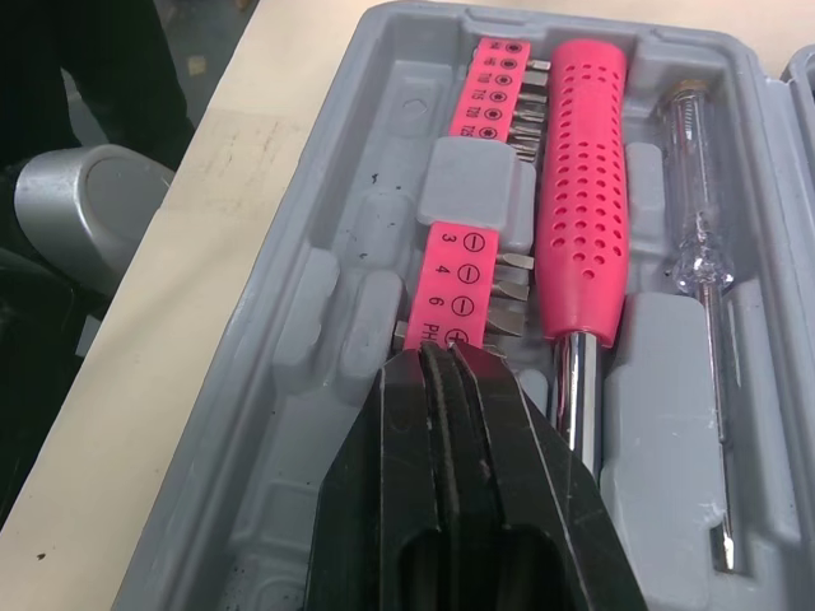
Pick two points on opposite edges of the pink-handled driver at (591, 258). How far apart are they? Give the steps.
Physical size ≈ 1.9 cm
Opposite edges: (535, 258), (627, 258)
Size in pixels = 627 - 535 = 92 px
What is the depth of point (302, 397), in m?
0.101
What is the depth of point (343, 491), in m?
0.060
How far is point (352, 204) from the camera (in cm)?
12.7
